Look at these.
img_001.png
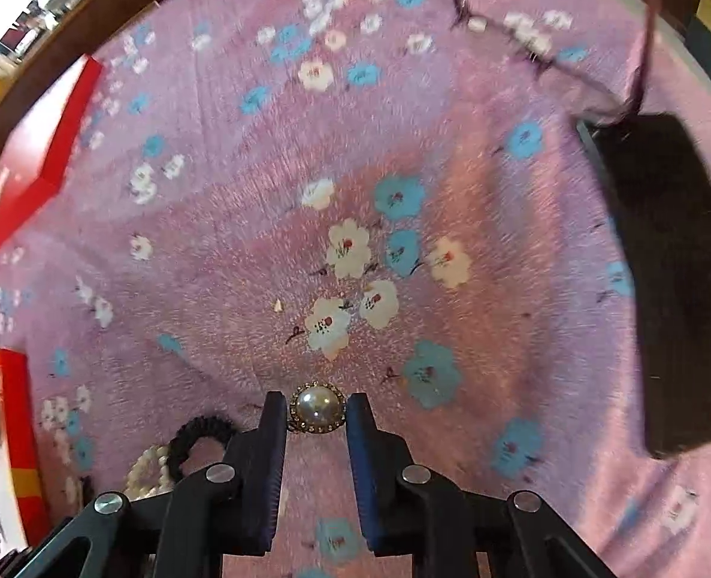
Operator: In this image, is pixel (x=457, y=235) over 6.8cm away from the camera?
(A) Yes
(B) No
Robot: (A)
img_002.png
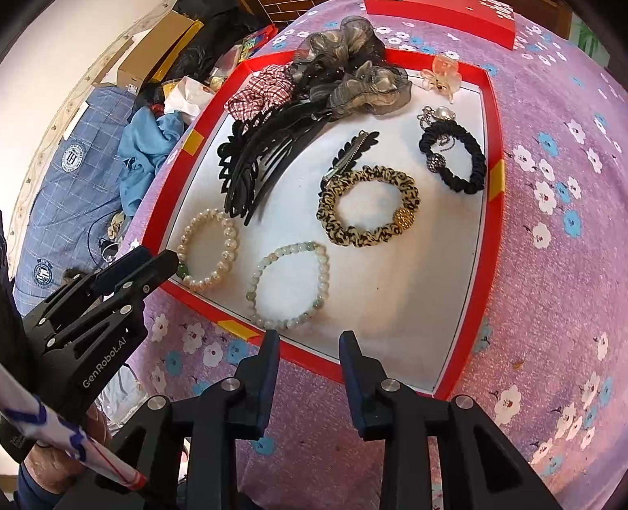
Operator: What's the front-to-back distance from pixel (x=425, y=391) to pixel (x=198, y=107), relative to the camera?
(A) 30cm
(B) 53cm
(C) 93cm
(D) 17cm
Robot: (B)
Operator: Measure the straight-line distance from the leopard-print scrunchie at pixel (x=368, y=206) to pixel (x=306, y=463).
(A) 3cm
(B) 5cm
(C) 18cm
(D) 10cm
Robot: (C)
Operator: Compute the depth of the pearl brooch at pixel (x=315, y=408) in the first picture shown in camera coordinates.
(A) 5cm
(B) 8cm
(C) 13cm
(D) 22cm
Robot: (C)
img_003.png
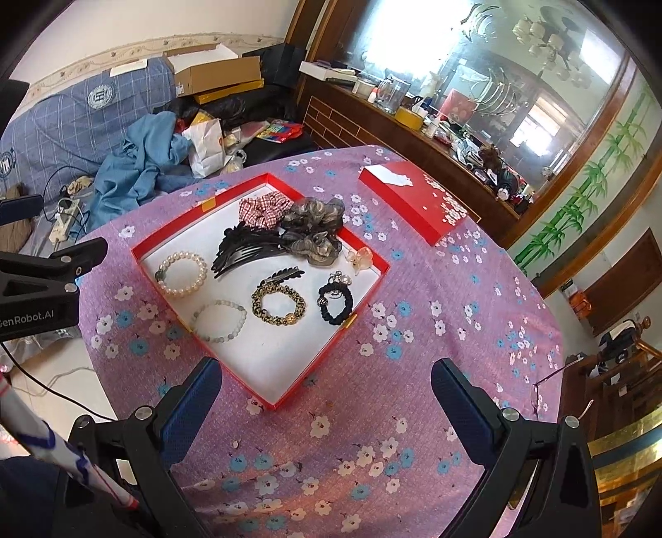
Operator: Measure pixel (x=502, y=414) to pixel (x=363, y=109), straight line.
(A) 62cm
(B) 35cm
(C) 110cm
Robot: (C)
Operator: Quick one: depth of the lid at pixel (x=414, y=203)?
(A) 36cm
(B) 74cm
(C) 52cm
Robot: (C)
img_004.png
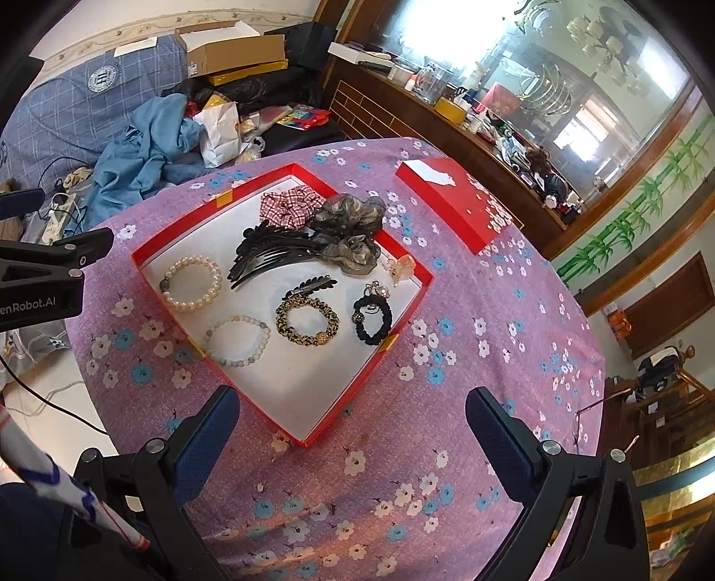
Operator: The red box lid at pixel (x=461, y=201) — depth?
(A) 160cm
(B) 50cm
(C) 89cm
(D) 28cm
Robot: (B)
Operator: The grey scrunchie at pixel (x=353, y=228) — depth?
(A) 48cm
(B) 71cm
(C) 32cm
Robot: (C)
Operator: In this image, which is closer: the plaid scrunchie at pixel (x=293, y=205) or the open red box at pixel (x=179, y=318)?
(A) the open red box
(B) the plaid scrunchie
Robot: (A)
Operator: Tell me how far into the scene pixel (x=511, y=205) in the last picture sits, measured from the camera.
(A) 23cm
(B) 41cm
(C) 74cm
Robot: (C)
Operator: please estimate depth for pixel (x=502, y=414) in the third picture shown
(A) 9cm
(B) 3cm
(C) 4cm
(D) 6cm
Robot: (D)
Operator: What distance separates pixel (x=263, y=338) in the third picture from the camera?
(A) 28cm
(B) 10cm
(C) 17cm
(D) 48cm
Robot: (A)
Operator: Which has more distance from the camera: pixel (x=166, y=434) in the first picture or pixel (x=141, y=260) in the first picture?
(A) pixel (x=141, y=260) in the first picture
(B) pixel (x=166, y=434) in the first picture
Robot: (A)
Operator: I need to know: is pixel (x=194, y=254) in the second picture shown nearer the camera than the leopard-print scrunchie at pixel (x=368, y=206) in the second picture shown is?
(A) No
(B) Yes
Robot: (A)
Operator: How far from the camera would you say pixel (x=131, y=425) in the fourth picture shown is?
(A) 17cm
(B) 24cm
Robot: (A)
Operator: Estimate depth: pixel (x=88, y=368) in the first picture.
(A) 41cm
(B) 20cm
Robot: (B)
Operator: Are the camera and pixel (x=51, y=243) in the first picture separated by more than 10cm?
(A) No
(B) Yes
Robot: (B)
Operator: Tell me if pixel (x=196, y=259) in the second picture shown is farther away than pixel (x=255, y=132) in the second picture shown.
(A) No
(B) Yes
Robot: (B)
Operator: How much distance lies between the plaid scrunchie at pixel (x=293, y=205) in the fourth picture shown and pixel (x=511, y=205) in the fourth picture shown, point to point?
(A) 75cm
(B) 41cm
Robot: (A)
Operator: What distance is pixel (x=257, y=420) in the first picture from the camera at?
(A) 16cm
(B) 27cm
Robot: (A)
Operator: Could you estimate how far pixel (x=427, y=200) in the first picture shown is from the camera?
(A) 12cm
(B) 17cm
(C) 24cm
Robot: (B)
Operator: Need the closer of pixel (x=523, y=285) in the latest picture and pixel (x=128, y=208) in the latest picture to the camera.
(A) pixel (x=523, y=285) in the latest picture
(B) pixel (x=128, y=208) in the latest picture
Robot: (B)
